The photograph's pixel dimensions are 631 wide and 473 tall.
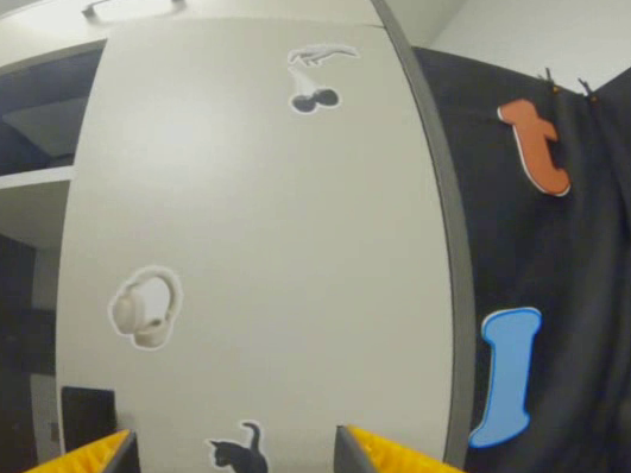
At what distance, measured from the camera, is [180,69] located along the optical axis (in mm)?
262

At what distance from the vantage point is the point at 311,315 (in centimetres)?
21.8

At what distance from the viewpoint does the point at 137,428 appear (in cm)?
17.9

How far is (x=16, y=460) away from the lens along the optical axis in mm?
328

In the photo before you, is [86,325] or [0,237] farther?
[0,237]

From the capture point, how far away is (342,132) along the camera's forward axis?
259 millimetres

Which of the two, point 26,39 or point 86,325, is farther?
point 26,39

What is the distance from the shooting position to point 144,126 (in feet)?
0.794

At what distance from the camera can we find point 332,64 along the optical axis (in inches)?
11.02

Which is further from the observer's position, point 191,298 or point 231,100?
point 231,100

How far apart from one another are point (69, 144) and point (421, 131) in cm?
50.2

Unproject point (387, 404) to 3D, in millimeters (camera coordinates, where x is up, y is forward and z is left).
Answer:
(-113, 210, -49)

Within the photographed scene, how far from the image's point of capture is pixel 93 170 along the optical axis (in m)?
0.227

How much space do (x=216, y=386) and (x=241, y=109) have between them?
20.9 cm

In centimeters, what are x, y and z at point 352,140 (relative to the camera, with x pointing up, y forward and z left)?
(7.5, 25.8, -2.8)

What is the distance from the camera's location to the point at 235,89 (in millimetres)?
259

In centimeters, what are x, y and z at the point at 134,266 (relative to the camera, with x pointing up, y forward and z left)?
(-2.0, 21.1, 10.9)

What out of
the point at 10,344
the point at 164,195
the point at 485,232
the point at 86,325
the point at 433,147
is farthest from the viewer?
the point at 485,232

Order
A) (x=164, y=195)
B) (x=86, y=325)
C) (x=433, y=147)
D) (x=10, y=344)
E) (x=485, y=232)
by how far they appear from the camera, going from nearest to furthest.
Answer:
(x=86, y=325), (x=164, y=195), (x=433, y=147), (x=10, y=344), (x=485, y=232)

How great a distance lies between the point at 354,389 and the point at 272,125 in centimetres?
20.1

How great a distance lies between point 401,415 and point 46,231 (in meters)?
0.470

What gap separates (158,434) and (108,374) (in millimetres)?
52

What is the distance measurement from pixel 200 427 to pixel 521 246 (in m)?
0.695
